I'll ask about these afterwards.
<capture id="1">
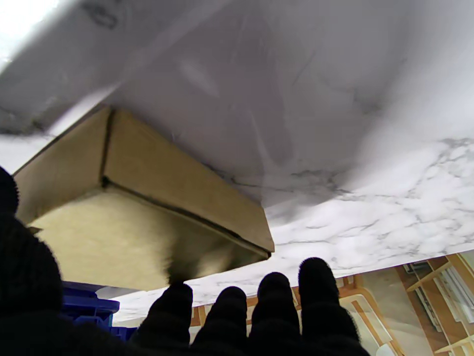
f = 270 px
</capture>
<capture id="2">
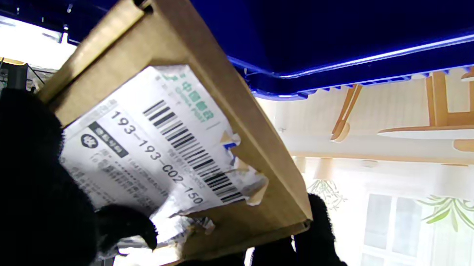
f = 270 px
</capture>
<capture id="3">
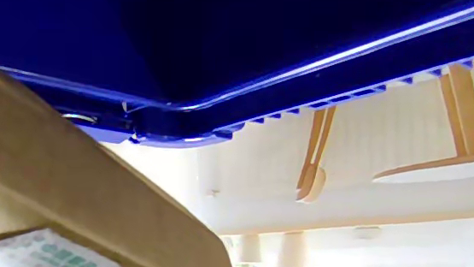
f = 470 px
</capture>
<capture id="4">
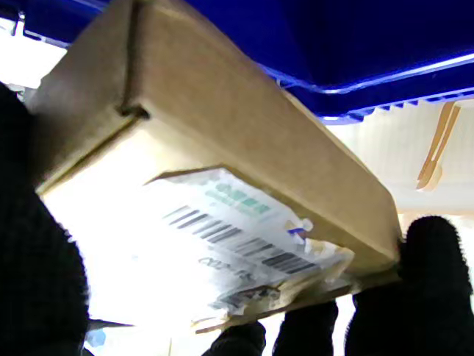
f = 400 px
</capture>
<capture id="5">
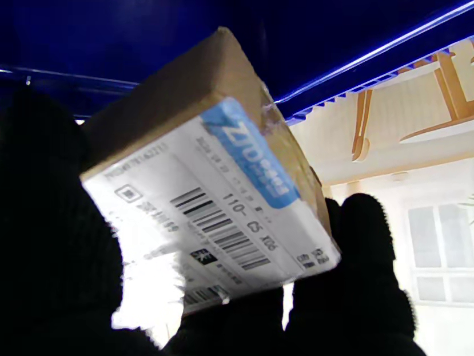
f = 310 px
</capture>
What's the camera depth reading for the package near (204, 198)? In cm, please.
9.1 centimetres from the camera.
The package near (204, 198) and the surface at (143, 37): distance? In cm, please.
My estimate is 15.2 centimetres.
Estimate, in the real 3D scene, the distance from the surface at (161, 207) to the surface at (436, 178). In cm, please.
Best guess: 52.7 centimetres.
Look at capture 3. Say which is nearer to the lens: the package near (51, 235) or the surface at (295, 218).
I'd say the package near (51, 235).
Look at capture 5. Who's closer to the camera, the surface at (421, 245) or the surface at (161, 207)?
Going with the surface at (161, 207).
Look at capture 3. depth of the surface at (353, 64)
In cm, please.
20.7 centimetres, roughly.
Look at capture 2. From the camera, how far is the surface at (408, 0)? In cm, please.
17.4 centimetres.
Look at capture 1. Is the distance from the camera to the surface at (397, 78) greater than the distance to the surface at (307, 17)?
Yep
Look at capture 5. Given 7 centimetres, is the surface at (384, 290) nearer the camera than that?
Nope
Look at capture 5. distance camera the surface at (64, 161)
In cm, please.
The camera is 7.6 centimetres from the surface at (64, 161).
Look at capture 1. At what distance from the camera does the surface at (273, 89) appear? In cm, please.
I'd estimate 9.5 centimetres.
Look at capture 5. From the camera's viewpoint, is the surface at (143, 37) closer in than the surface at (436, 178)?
Yep
